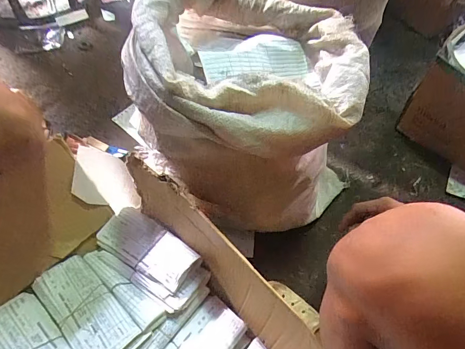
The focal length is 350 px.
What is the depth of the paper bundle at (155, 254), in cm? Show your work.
Opposite edges: (110, 218), (193, 293)
True span: about 20.9 cm
Span in the image = sqrt((193 - 110)^2 + (293 - 218)^2) = 112 px
Depth = focal length * true span / span in the image = 350 * 20.9 / 112 = 65.3 cm
